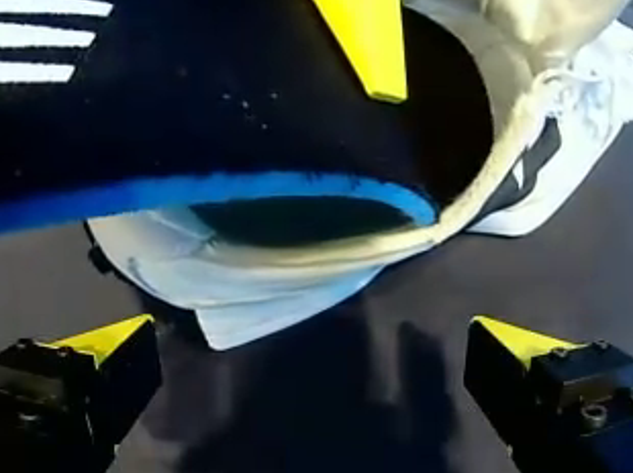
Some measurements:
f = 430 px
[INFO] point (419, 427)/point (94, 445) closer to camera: point (94, 445)
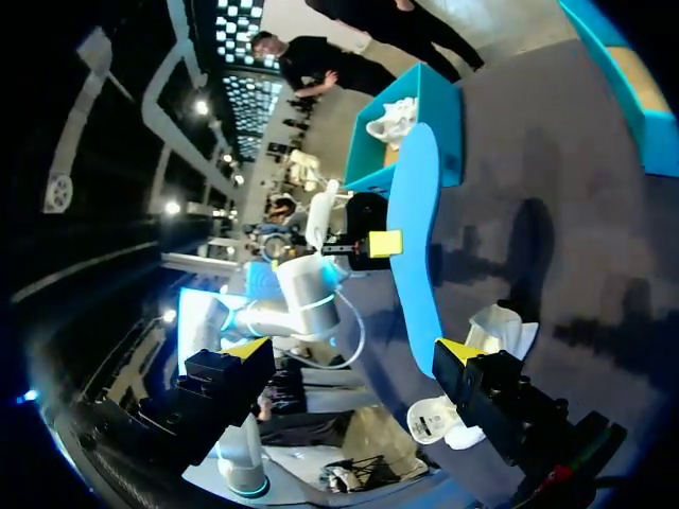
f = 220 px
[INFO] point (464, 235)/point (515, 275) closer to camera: point (515, 275)
